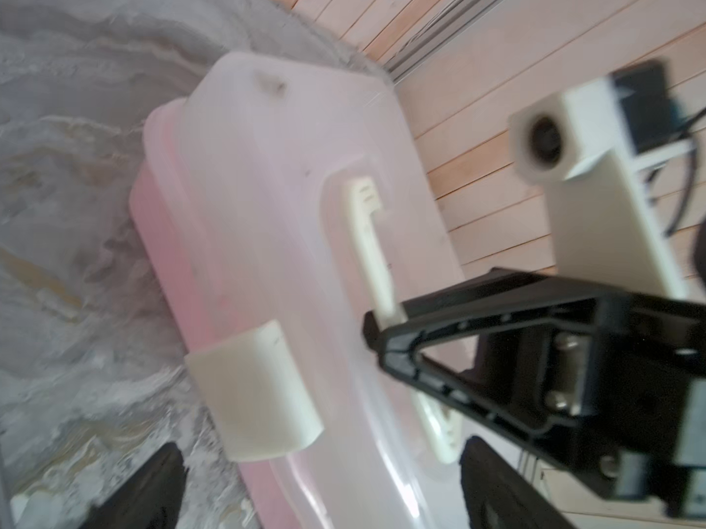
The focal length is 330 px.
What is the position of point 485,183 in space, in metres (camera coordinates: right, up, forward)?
(0.249, 0.144, 0.661)

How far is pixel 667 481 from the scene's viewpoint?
11.5cm

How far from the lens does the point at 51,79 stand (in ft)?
0.594

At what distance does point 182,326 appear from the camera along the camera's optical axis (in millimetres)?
193

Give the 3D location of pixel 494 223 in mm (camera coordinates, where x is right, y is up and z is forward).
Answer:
(268, 72, 664)

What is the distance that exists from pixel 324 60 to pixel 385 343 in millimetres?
444

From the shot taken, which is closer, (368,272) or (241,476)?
(368,272)

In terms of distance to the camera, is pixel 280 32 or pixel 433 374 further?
pixel 280 32

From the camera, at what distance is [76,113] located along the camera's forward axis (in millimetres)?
187

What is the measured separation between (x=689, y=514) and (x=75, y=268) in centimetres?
26.9

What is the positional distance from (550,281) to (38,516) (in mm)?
237

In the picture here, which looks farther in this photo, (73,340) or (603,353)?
(73,340)

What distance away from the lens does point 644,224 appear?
133 millimetres

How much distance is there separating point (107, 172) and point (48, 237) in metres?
0.052

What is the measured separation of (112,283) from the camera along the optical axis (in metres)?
0.177

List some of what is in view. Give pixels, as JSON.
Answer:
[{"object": "white latch", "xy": [252, 389]}]

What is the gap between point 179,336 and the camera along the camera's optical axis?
0.646 feet

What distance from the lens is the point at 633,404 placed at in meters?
0.122
